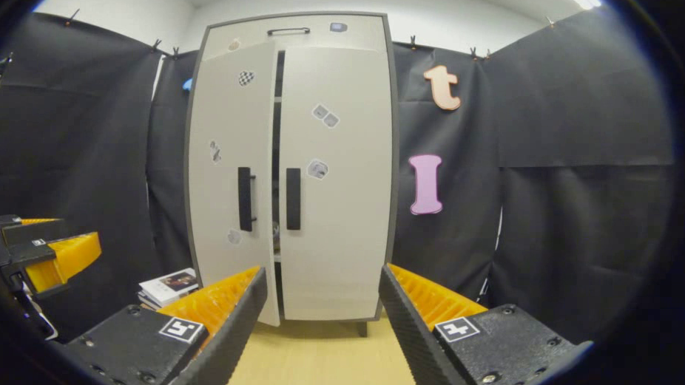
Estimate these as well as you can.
[request] does the surface at (462, 327) sit closer to the lens than the surface at (139, 244) does
[reply] Yes.
[request] Find the shoe cabinet. Give the pixel, then the depth in centimeters. Not visible? Then just say "absent".
[reply] (290, 166), 48 cm
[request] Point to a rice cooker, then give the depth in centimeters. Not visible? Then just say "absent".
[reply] absent
[request] Find the depth of the surface at (308, 59). Measure in centimeters. Roughly is fine. Number only.
[reply] 45
